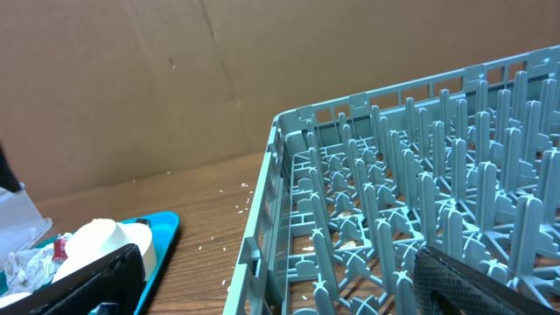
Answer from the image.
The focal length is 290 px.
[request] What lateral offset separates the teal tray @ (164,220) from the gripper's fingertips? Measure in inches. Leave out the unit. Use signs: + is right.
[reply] -7.5
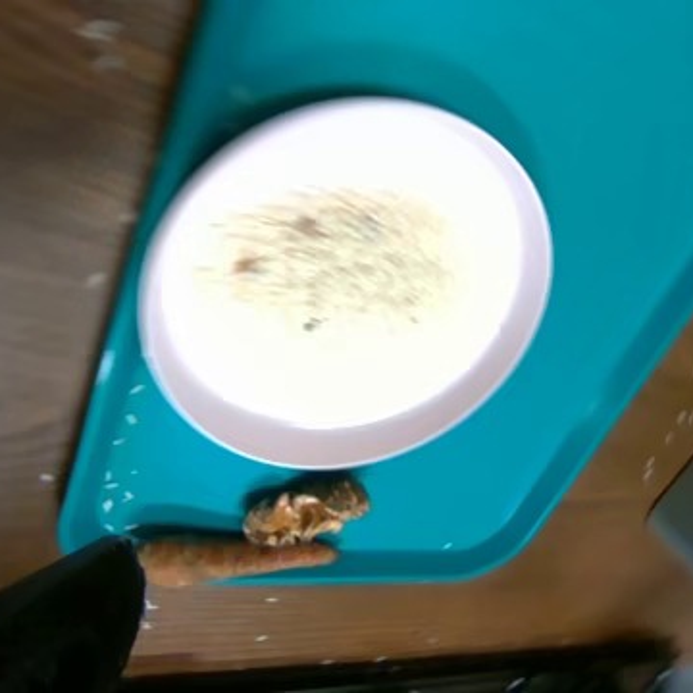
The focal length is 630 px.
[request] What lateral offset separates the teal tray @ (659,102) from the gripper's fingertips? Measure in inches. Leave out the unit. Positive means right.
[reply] +4.2
